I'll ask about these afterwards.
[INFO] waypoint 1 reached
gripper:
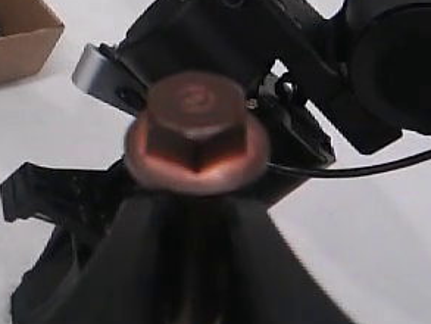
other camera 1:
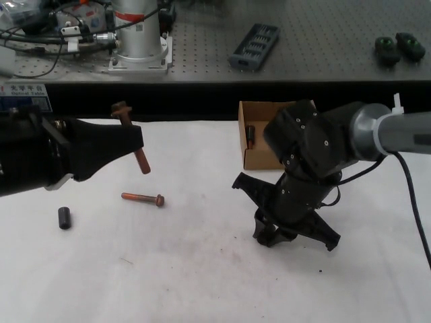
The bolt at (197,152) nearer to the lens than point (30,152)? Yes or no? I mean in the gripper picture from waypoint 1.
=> yes
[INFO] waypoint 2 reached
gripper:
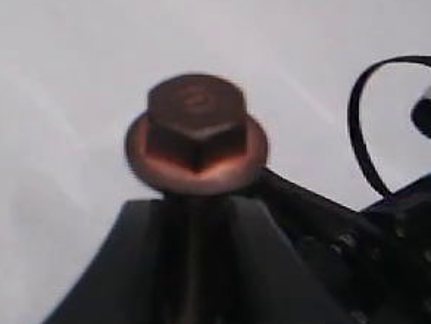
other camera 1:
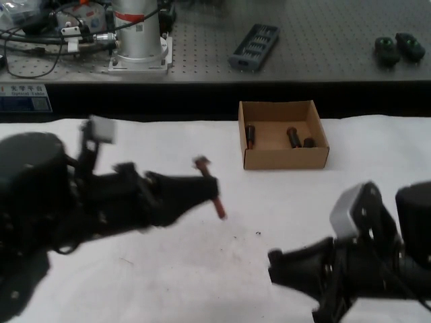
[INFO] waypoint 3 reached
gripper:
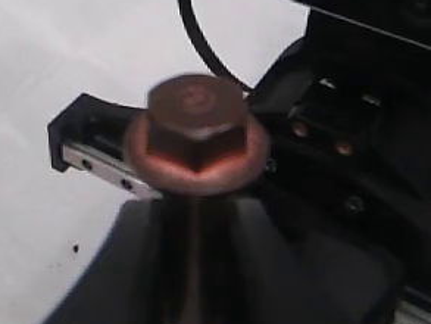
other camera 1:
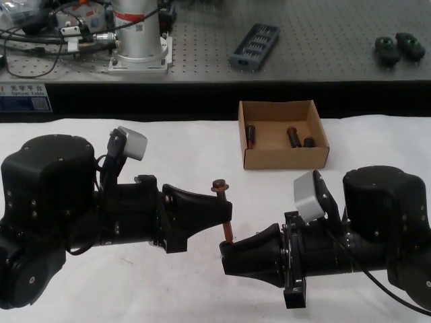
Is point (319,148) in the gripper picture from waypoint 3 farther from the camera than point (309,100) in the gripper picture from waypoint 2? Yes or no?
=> no
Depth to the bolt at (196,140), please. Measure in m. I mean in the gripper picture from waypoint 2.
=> 0.092
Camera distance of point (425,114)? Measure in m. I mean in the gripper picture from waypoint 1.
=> 0.307
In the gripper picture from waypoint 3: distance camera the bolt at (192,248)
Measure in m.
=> 0.104
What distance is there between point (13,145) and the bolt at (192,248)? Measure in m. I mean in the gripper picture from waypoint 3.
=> 0.267
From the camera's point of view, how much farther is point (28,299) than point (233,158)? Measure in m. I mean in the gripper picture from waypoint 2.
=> 0.256
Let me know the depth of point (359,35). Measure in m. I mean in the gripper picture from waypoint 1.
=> 0.295
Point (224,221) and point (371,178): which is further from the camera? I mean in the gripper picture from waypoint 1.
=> point (371,178)
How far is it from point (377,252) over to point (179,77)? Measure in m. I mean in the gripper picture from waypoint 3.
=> 0.097
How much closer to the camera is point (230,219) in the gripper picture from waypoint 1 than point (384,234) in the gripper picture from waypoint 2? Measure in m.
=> 0.162
